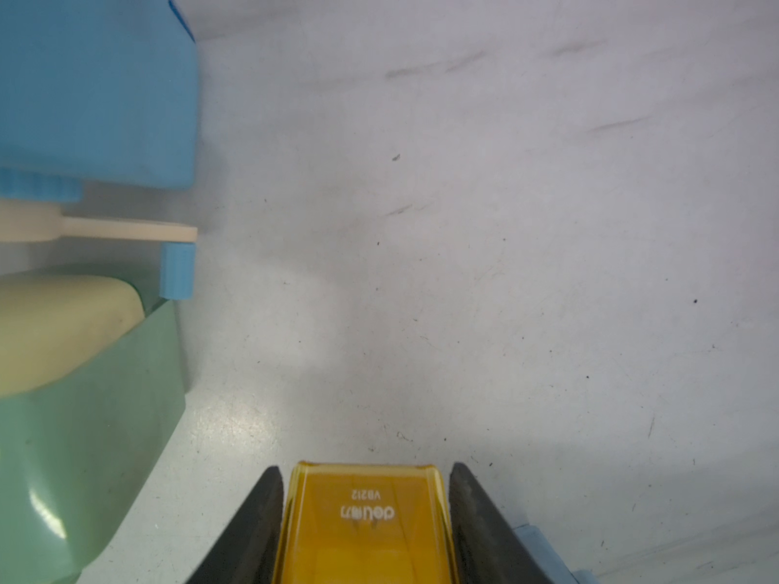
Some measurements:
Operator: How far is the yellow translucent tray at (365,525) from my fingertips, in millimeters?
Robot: 22
